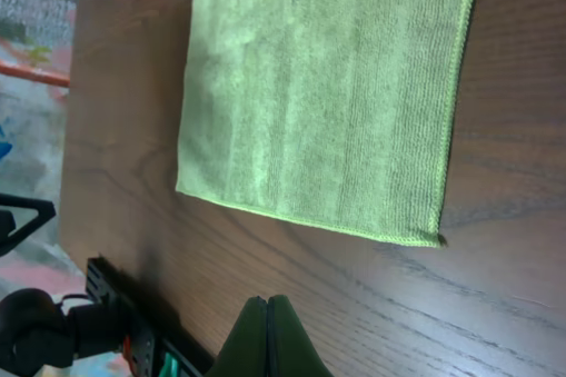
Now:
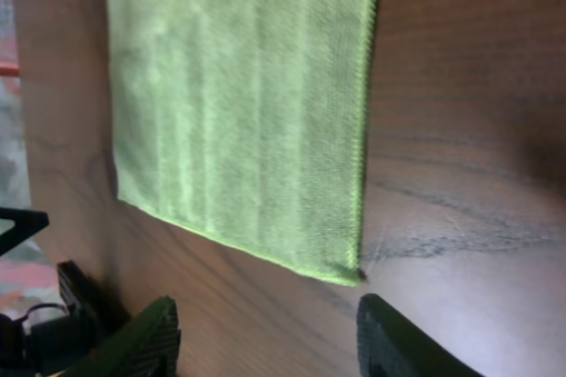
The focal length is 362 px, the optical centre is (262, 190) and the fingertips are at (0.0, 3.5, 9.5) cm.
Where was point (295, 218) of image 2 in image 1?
[380, 191]
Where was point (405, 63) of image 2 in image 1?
[495, 61]
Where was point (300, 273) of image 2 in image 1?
[380, 239]
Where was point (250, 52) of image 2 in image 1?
[344, 55]
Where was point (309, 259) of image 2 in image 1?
[393, 224]
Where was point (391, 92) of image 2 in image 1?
[481, 85]
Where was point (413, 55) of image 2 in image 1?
[502, 54]
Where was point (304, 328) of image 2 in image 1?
[374, 295]
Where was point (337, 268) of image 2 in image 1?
[419, 232]
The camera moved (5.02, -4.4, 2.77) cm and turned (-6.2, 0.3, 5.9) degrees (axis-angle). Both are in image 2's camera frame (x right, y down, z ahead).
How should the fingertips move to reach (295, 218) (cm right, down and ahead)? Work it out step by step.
Match in image 1: (380, 191)
Lens distortion: small
With the camera's turn undone = (380, 191) rotated by (6.2, -0.3, -5.9) degrees = (376, 140)
Disparity in x = 376 - 295 = 81 px
Pixels from centre = 376 - 262 = 114 px
Depth = (focal length * move right - pixels from centre * move ahead) / disparity = (362 * 5.02 - 114 * 2.77) / 81 = (1817.24 - 315.78) / 81 = 1501.46 / 81 = 18.5 cm
Right of the camera = (x - centre x) * depth / focal length = (295 - 262) * 18.5 / 362 = 1.7 cm
Down from the camera = (y - centre y) * depth / focal length = (218 - 190) * 18.5 / 362 = 1.4 cm
From the fingertips = (right, down, depth) - fingertips = (1.7, 1.4, 18.5) - (0.0, 3.5, 9.5) = (1.7, -2.1, 9.0) cm
Between the fingers? no
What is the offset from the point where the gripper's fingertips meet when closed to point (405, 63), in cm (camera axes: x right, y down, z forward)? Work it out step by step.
Match in image 1: (495, 61)
Lens distortion: small
With the camera's turn undone = (495, 61) rotated by (6.2, -0.3, -5.9) degrees = (487, -9)
Disparity in x = 487 - 405 = 82 px
Pixels from centre = 487 - 262 = 225 px
Depth = (focal length * move right - pixels from centre * move ahead) / disparity = (362 * 5.02 - 225 * 2.77) / 82 = (1817.24 - 623.25) / 82 = 1193.99 / 82 = 14.6 cm
Right of the camera = (x - centre x) * depth / focal length = (405 - 262) * 14.6 / 362 = 5.8 cm
Down from the camera = (y - centre y) * depth / focal length = (63 - 190) * 14.6 / 362 = -5.1 cm
From the fingertips = (right, down, depth) - fingertips = (5.8, -5.1, 14.6) - (0.0, 3.5, 9.5) = (5.8, -8.6, 5.1) cm
Between the fingers? no
